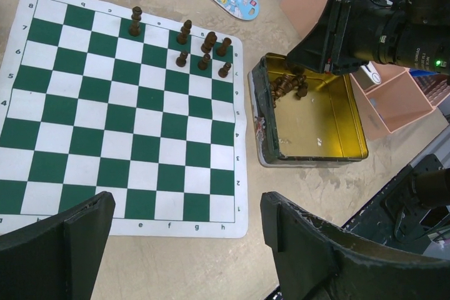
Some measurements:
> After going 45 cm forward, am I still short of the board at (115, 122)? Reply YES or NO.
NO
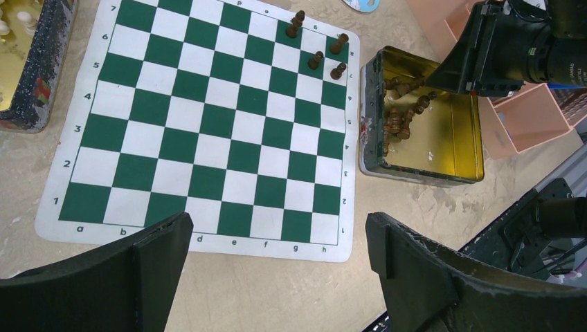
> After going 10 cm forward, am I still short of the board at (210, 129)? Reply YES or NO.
YES
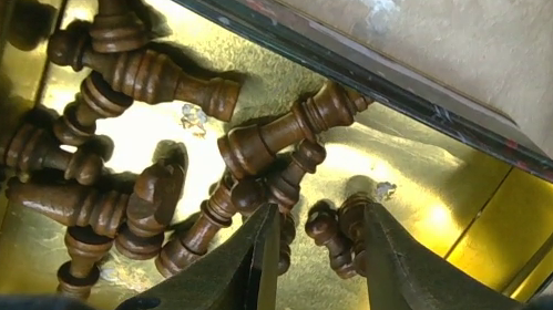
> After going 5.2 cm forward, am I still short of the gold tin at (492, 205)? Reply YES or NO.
NO
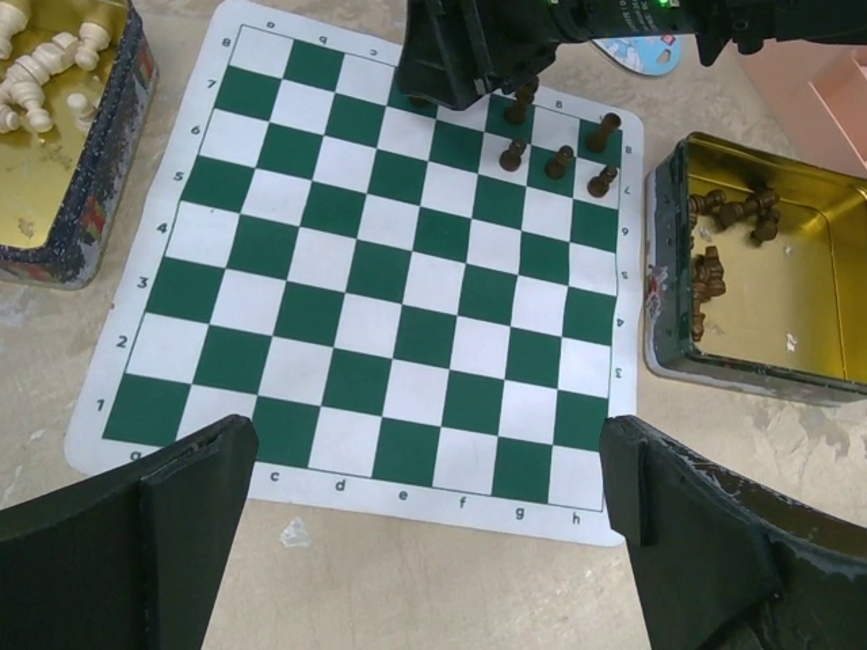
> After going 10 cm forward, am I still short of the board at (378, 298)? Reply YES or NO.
YES
